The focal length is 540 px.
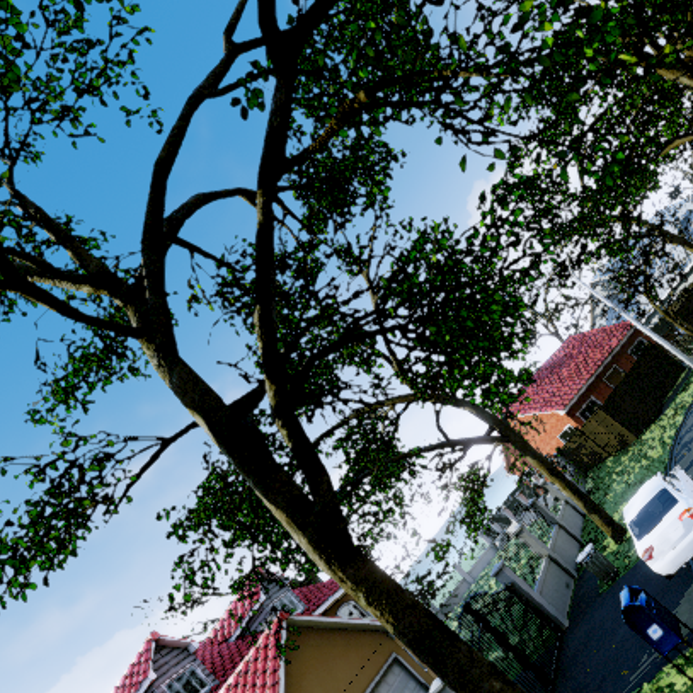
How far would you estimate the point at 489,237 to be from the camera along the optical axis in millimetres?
7886

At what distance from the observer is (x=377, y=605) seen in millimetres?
5961

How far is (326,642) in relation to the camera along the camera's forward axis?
48.0ft

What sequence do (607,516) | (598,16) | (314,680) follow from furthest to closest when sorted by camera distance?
(607,516) → (314,680) → (598,16)

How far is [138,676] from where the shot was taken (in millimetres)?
17938

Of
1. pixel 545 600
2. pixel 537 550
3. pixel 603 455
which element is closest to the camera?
pixel 545 600

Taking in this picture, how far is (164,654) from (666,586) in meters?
16.5

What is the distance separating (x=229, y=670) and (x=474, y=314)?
17908 millimetres

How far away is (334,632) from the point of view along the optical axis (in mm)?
15112

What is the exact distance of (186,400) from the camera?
7117mm

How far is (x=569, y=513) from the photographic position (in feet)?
74.3

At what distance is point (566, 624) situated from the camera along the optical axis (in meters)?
13.6

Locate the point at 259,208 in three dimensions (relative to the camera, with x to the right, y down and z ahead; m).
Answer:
(-0.81, -1.32, 5.78)

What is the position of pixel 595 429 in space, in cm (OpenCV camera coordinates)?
(1345, 454, 2753)

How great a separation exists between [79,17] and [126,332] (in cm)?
586

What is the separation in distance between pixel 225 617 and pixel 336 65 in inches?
879

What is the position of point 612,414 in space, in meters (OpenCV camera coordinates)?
(13.73, 3.55, 26.28)

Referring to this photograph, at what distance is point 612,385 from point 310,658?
27928 mm

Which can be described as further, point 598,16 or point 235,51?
point 235,51

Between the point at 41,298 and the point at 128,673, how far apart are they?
54.6 ft

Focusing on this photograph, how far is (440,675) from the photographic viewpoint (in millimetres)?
5663

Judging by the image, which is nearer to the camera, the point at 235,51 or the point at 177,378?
the point at 177,378

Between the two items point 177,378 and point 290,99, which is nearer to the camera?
point 290,99
